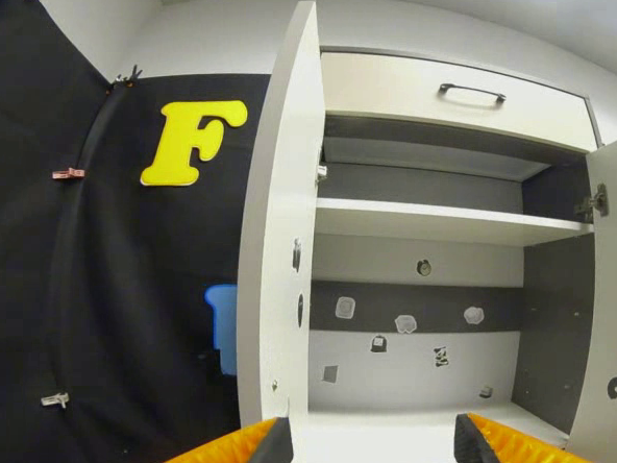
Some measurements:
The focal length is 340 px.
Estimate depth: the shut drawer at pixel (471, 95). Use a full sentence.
Along the camera's viewing axis, the shut drawer at pixel (471, 95) is 47.7 cm out.
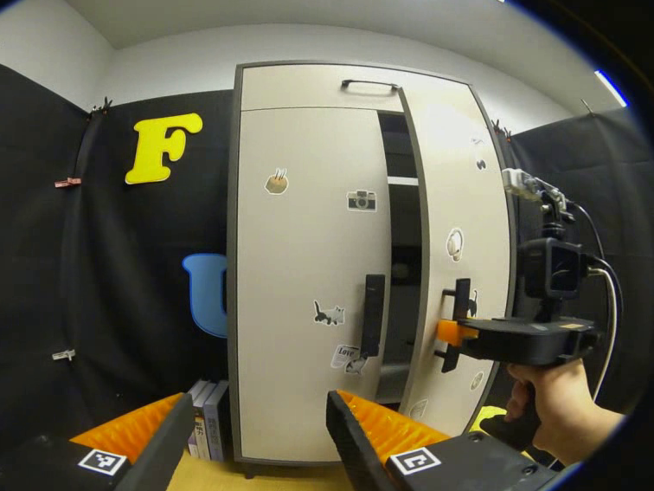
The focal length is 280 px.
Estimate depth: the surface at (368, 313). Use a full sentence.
Along the camera's viewing axis, the surface at (368, 313) is 41.6 cm out.
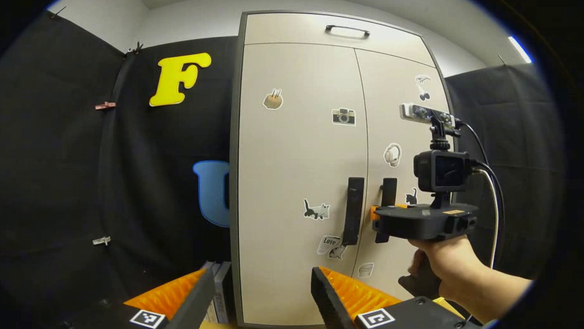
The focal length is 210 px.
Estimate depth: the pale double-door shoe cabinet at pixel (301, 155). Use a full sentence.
Along the camera's viewing axis, the pale double-door shoe cabinet at pixel (301, 155) is 39.1 cm out.
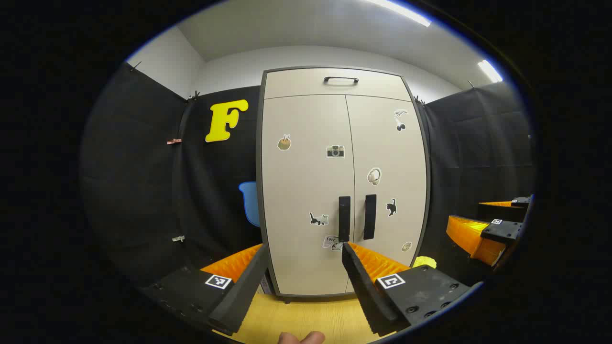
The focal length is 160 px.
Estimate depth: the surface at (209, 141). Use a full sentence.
Along the camera's viewing axis, the surface at (209, 141) is 78.3 cm out.
